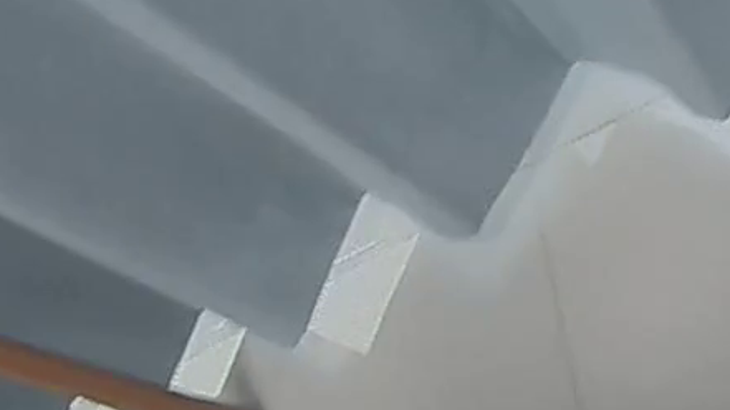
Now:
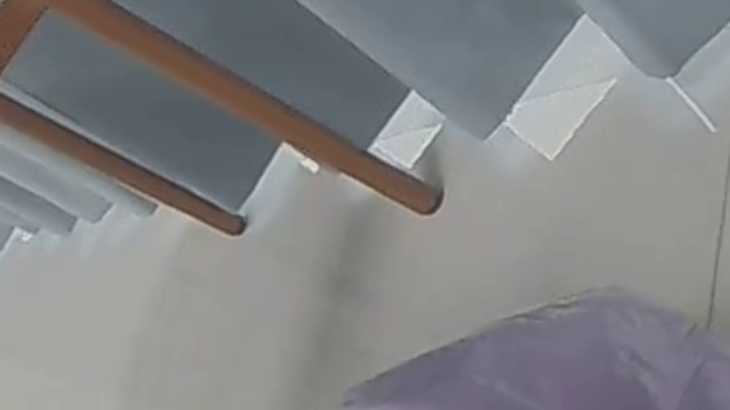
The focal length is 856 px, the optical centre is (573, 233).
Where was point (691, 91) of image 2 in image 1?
[496, 245]
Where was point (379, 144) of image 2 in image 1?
[180, 378]
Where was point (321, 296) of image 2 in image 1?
out of view
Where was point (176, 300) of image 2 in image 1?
out of view
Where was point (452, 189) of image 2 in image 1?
[273, 407]
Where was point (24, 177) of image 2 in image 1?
out of view
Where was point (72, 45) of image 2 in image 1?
out of view
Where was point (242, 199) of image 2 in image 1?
out of view
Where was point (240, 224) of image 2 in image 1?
out of view
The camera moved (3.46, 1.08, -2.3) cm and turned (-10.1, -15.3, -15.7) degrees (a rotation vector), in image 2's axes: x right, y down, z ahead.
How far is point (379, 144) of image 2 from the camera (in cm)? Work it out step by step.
Match in image 1: (180, 378)
Lens distortion: too large to triangulate
Depth ≈ 83.6 cm
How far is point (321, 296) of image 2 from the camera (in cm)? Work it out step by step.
Match in image 1: out of view, so can't triangulate
Depth ≈ 82.4 cm
